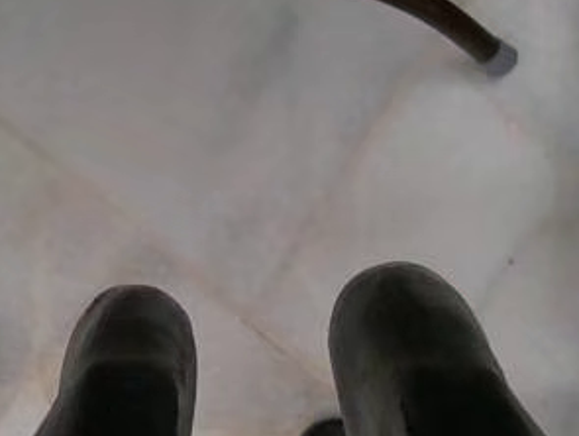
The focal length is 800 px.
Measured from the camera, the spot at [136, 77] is 668mm away.
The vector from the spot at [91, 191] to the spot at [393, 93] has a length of 261mm.
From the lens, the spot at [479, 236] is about 665mm away.
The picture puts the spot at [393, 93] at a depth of 678mm.
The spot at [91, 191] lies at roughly 654mm from the camera.
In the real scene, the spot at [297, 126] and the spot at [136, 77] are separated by 140mm, point to point.
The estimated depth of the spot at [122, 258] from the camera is 648mm.
